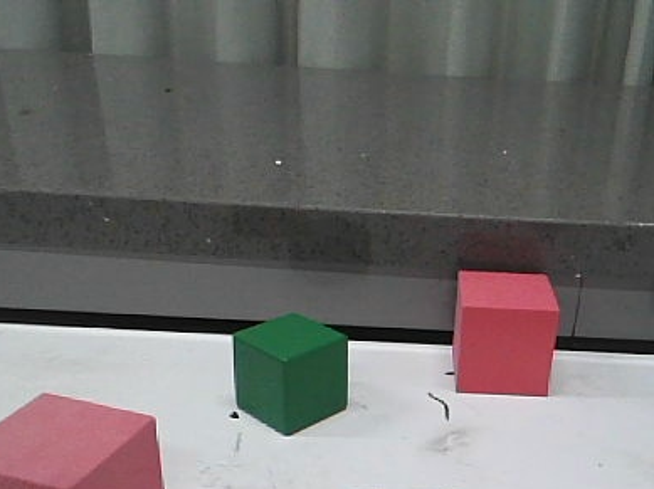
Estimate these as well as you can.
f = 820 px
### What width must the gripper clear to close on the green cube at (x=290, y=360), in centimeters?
6 centimeters

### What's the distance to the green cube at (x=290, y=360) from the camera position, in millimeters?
445 millimeters

